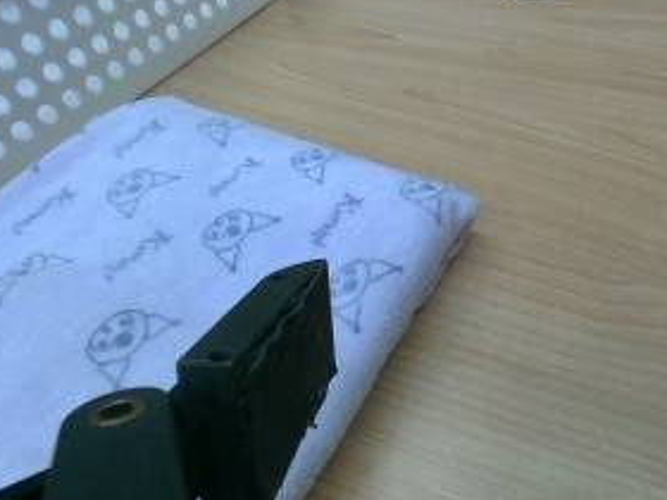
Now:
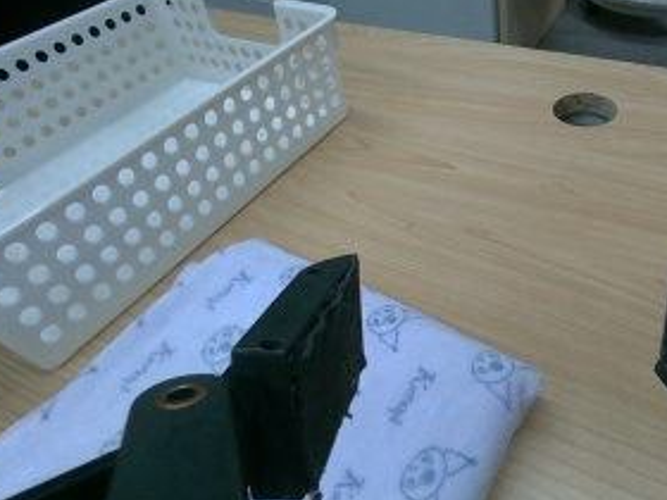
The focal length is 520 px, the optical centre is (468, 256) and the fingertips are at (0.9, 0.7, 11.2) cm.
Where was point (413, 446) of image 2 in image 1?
[336, 262]
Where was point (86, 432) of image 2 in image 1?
out of view
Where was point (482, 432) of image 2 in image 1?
[409, 241]
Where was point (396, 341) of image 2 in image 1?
[322, 175]
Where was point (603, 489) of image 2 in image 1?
[542, 309]
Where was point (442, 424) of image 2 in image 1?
[368, 238]
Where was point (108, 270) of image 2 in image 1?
out of view
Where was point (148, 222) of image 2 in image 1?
[45, 76]
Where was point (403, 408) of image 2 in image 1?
[327, 231]
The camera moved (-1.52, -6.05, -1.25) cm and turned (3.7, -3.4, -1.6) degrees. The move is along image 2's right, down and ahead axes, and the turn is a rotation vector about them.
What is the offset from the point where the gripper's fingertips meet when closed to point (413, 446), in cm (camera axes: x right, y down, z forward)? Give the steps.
Same point in image 1: (336, 262)
Lens distortion: small
With the camera's turn undone = (336, 262) rotated by (-3.7, 3.4, 1.6) degrees = (368, 292)
Shift in y = 292 - 446 = -154 px
Pixels from centre = 292 - 256 = 36 px
Depth = (focal length · move down - pixels from centre · move ahead) / shift = (520 · (-6.05) - 36 · (-1.25)) / (-154) = (-3146 - (-45)) / (-154) = -3101 / (-154) = 20.1 cm
Right of the camera = (x - centre x) · depth / focal length = (413 - 468) · 20.1 / 520 = -2.1 cm
Down from the camera = (y - centre y) · depth / focal length = (446 - 256) · 20.1 / 520 = 7.3 cm
Offset = (right, down, depth) - fingertips = (-2.1, 7.3, 20.1) - (0.9, 0.7, 11.2) = (-3.0, 6.6, 8.9) cm
Between the fingers? no
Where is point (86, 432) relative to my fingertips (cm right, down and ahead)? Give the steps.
Same point in image 1: out of view, so can't triangulate
Depth ≈ 21.9 cm
Right of the camera ≈ -16.3 cm
Down from the camera ≈ 7.5 cm
Offset = (right, down, depth) - fingertips = (-16.3, 7.5, 21.9) - (0.9, 0.7, 11.2) = (-17.2, 6.8, 10.7) cm
Between the fingers? no
